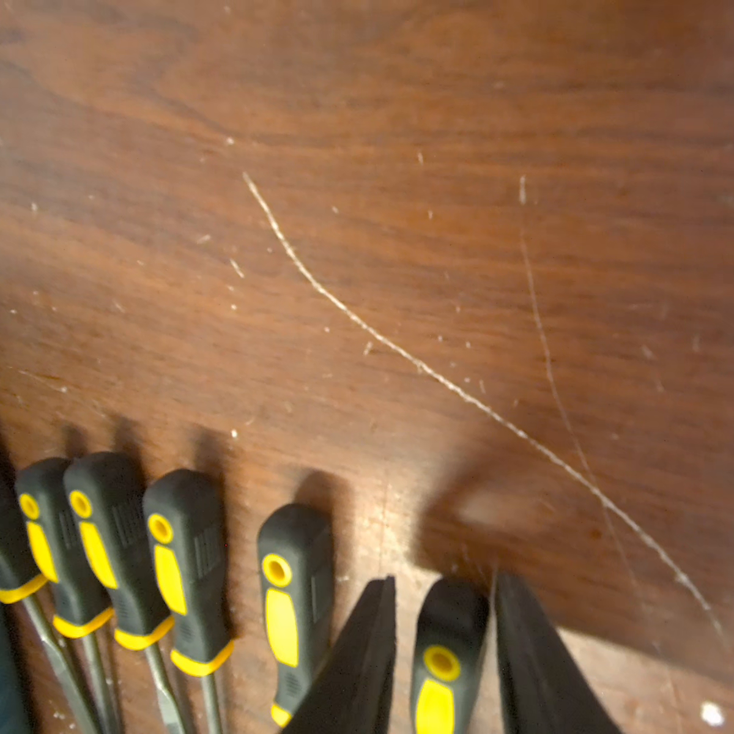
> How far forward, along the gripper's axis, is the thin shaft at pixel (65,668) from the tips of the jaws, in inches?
1.4 in.
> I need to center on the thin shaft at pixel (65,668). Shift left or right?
Left.
